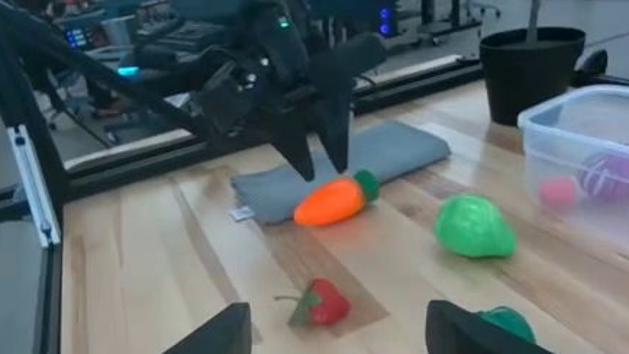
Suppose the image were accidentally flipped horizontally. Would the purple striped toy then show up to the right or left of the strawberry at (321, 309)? left
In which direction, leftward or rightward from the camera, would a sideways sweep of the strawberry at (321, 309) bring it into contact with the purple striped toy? rightward
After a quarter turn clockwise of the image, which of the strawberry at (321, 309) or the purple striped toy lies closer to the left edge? the strawberry
